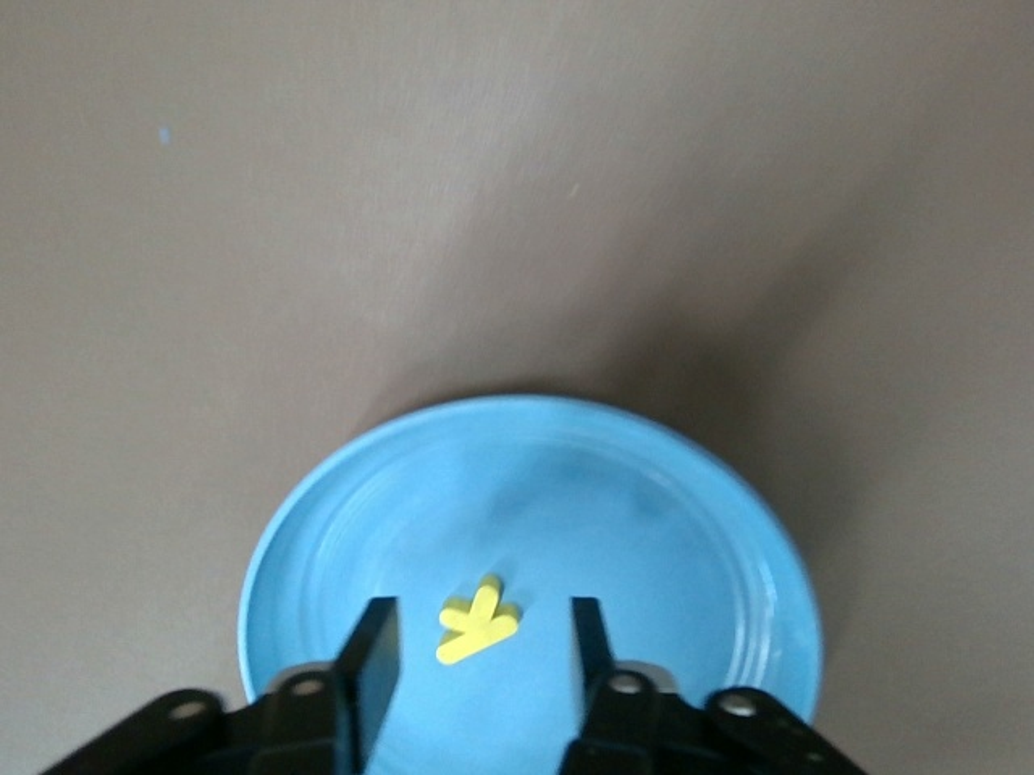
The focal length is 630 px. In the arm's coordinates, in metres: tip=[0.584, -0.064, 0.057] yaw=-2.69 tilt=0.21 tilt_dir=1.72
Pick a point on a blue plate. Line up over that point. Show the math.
Blue plate: pixel (561, 496)
Where the gripper would land: (501, 530)
Error right in the picture ≈ 0.020 m
Error up in the picture ≈ 0.012 m
Picture right, in the arm's axes = (cos(yaw), sin(yaw)) = (cos(-2.69), sin(-2.69)) = (-0.900, -0.436)
Picture up, in the arm's axes = (-sin(yaw), cos(yaw)) = (0.436, -0.900)
Move = error right * picture right + error up * picture up = 0.020 * (-0.900, -0.436) + 0.012 * (0.436, -0.900) = (-0.013, -0.020) m
Target = tip + move = (0.584, -0.064) + (-0.013, -0.020) = (0.571, -0.084) m
Distance to move = sqrt((-0.013)^2 + (-0.020)^2) = 0.024 m
Lined up to begin with (within 0.02 m)? 0.024 >= 0.02, so no
